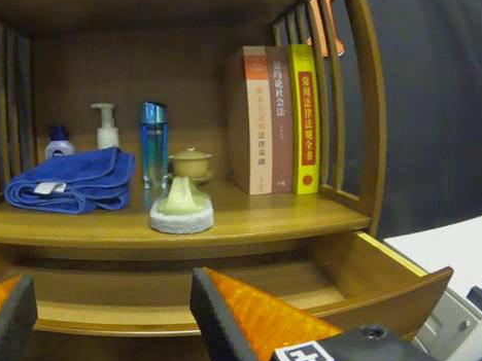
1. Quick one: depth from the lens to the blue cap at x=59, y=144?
62.3 centimeters
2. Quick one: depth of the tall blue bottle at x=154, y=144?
66.2 centimeters
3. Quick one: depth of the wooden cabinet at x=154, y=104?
64.0 centimeters
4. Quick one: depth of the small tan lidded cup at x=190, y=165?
65.7 centimeters
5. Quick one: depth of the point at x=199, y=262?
54.0 centimeters
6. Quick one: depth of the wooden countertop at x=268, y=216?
47.1 centimeters
